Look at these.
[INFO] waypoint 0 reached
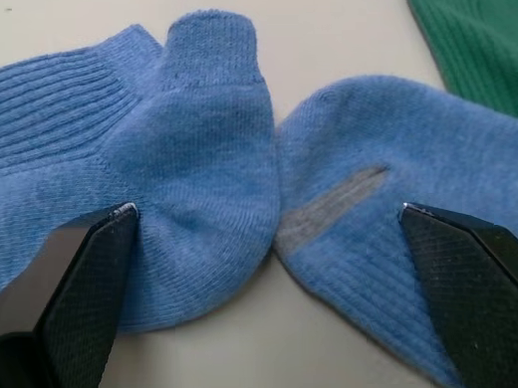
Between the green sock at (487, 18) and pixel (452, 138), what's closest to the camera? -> pixel (452, 138)
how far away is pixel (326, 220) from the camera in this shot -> 0.103 metres
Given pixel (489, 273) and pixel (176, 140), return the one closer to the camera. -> pixel (489, 273)
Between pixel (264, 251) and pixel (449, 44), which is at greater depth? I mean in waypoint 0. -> pixel (449, 44)
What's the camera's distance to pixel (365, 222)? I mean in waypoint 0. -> 0.104 metres
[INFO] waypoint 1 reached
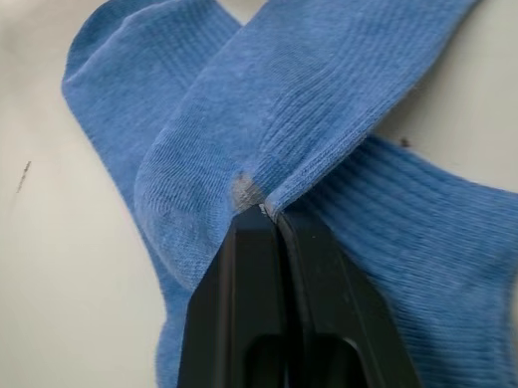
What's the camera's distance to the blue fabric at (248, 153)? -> 0.109 metres
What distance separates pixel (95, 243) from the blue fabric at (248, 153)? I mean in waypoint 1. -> 0.069 metres
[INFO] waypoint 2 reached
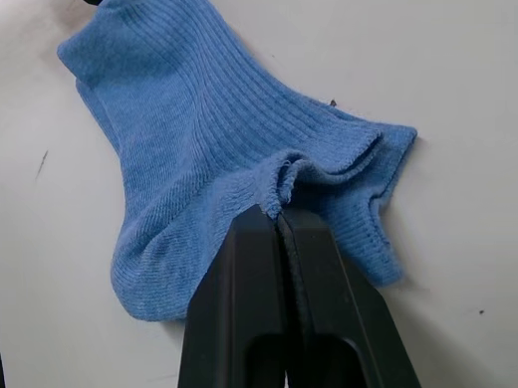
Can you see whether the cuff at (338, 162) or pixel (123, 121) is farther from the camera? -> pixel (123, 121)
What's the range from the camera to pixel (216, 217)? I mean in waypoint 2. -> 0.125 metres
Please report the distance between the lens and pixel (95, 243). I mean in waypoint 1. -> 0.137 metres
